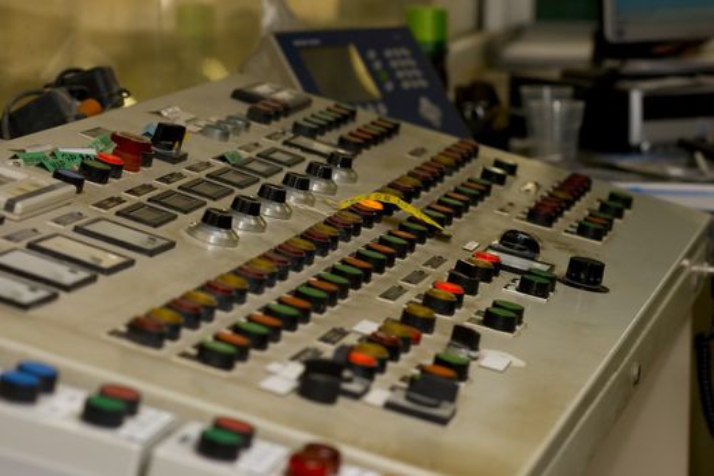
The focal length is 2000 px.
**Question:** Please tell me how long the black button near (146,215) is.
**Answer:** 0.06 metres

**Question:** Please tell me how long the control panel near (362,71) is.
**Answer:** 0.34 metres

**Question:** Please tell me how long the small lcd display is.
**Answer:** 0.14 metres

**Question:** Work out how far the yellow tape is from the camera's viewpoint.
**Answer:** 2.32 metres

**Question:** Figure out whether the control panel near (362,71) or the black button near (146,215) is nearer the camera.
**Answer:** the black button

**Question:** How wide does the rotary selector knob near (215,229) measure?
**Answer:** 0.05 metres

